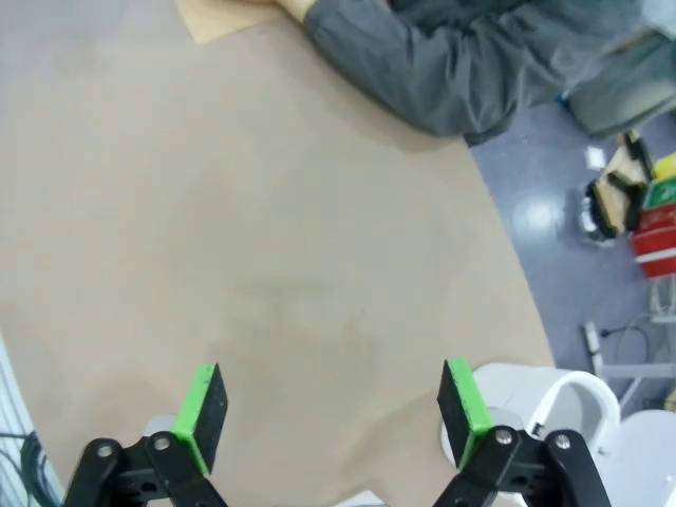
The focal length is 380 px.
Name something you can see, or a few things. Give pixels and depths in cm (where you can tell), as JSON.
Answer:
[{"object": "grey sleeve", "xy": [453, 63], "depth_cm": 34.6}, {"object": "white round bin", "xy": [549, 417]}]

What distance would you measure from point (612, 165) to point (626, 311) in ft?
2.61

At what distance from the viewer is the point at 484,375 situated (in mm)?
368

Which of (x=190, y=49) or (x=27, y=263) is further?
(x=190, y=49)

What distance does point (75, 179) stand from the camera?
340 millimetres

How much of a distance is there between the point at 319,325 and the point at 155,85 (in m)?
0.33

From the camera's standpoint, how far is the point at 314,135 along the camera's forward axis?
401 mm

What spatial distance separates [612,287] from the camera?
1593mm

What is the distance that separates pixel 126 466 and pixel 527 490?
0.11 metres

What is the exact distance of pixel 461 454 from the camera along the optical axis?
0.10m

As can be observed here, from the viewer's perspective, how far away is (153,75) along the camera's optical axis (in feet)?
1.22

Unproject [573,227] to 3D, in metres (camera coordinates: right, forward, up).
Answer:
(1.113, 1.576, 0.169)

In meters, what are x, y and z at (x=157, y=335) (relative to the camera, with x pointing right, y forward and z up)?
(-0.175, 0.340, -0.070)

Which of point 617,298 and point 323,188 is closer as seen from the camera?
point 323,188

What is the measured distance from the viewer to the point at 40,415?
29.6 centimetres

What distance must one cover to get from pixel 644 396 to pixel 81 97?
8.271 ft

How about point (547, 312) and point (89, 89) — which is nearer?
point (89, 89)

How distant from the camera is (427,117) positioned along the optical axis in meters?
0.39
